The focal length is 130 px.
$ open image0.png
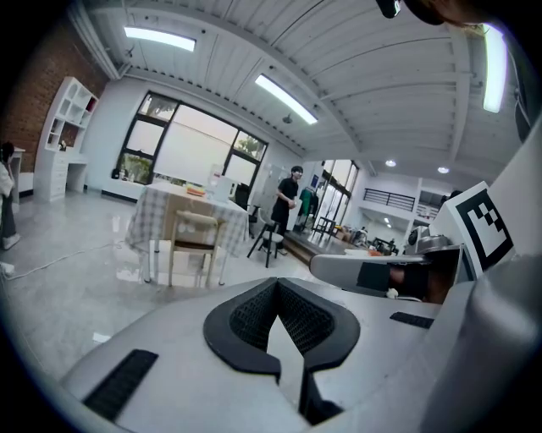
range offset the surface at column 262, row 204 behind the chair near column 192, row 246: 2.28 m.
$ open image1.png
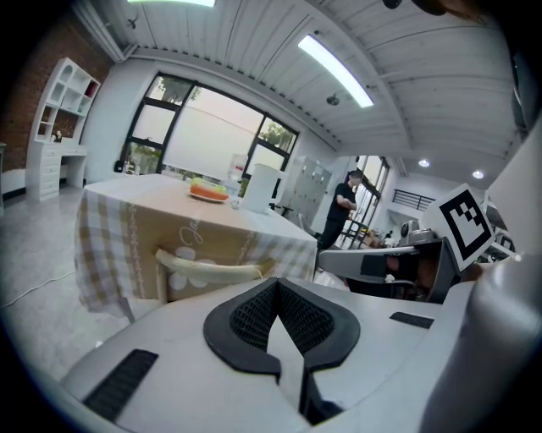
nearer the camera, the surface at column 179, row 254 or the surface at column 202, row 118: The surface at column 179, row 254.
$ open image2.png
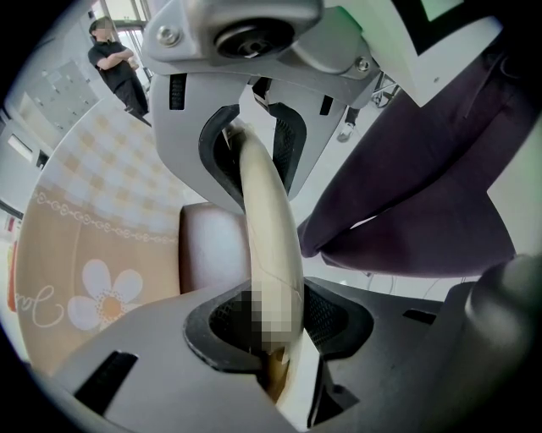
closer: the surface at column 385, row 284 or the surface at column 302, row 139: The surface at column 302, row 139.
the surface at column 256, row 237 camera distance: 0.09 m.
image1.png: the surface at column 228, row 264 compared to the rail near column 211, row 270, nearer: The rail near column 211, row 270.
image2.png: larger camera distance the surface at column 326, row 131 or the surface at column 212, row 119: The surface at column 326, row 131.
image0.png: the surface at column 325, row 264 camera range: 0.10 m.
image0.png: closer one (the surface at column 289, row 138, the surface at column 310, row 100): The surface at column 310, row 100.
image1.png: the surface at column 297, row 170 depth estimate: 2.51 m.
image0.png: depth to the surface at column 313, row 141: 3.12 m.
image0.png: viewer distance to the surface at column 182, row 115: 2.20 m.
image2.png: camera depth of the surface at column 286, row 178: 0.11 m.
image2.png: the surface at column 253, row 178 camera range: 0.10 m.
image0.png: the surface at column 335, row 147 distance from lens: 2.95 m.
